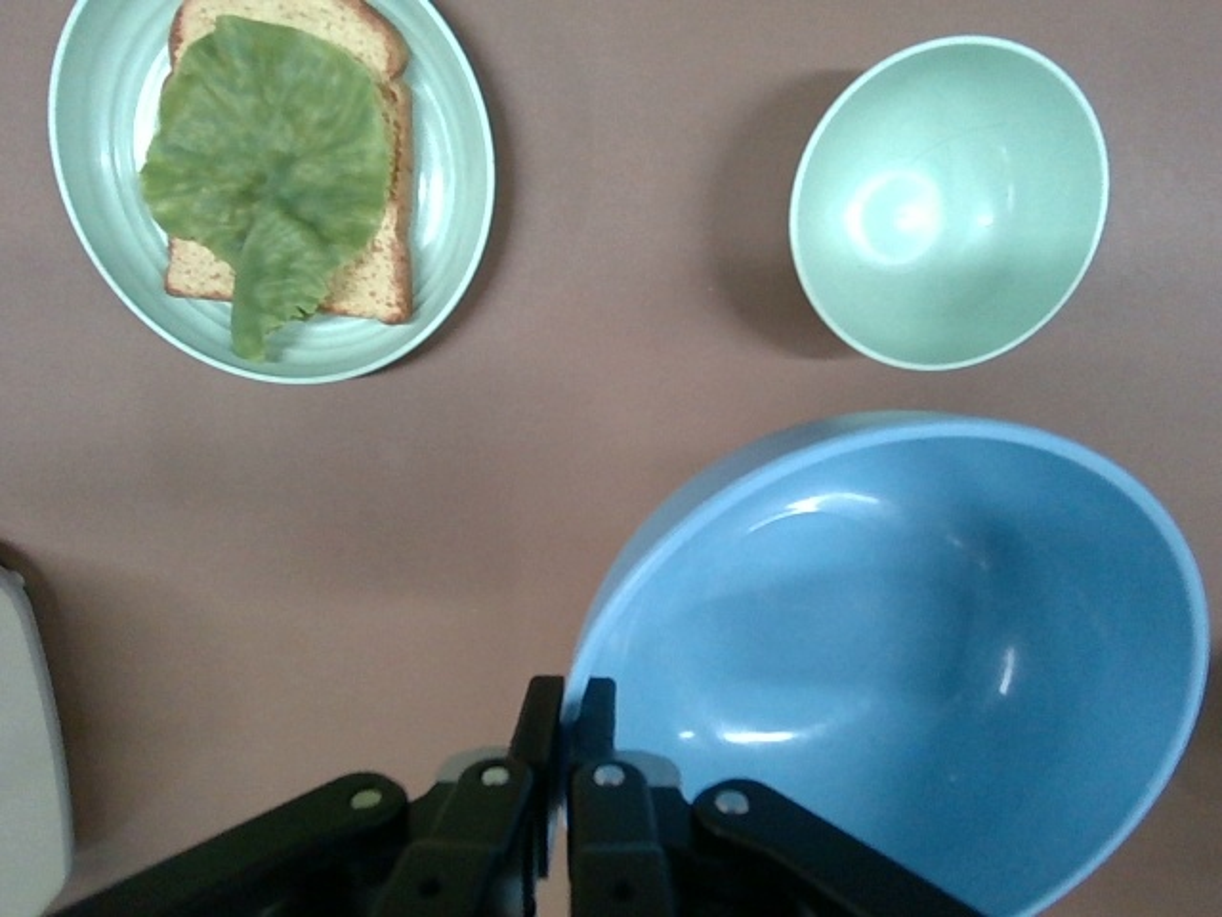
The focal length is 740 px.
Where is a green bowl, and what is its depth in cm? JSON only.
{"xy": [948, 209], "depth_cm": 35.5}
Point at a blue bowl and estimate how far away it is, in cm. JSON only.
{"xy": [919, 621], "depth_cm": 19.3}
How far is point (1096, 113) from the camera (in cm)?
35.1
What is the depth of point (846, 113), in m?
0.31
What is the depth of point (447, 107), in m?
0.34
